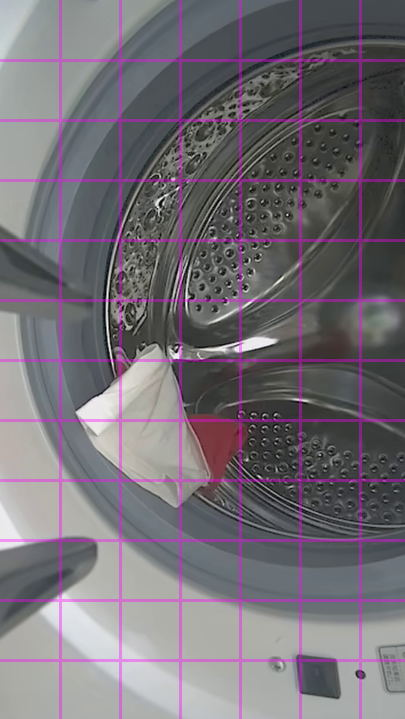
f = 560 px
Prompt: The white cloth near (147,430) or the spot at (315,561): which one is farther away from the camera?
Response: The white cloth near (147,430) is further away.

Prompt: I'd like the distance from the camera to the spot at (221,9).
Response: That's 31.0 centimetres.

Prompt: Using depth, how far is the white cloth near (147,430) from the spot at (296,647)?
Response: Estimated: 14.9 centimetres.

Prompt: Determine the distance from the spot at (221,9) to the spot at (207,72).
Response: I get 3.3 centimetres.

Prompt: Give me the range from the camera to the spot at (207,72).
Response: About 33.5 centimetres.

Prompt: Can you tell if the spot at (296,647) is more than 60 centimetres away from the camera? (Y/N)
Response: N.

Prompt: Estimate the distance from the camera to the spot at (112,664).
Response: I'd say 33.1 centimetres.

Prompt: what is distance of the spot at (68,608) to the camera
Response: Around 34.3 centimetres.

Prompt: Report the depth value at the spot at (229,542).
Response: I'd estimate 31.3 centimetres.

